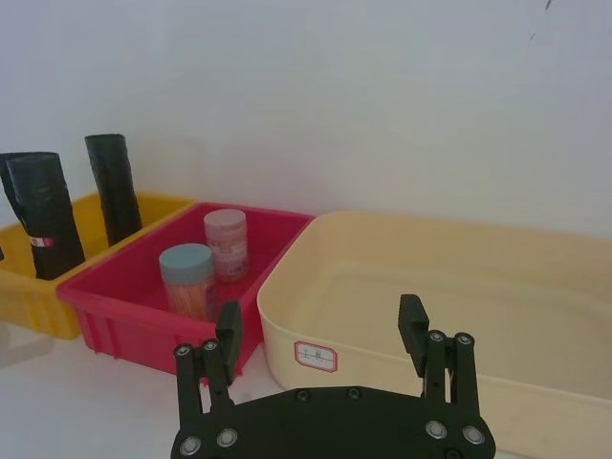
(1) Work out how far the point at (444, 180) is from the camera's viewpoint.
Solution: About 436 mm
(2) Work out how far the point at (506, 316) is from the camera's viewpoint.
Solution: About 396 mm
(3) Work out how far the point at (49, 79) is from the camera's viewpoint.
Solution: About 568 mm
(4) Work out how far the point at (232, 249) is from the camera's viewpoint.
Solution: About 436 mm
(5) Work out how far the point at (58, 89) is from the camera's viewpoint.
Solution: About 570 mm
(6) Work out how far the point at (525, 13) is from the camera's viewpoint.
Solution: About 347 mm
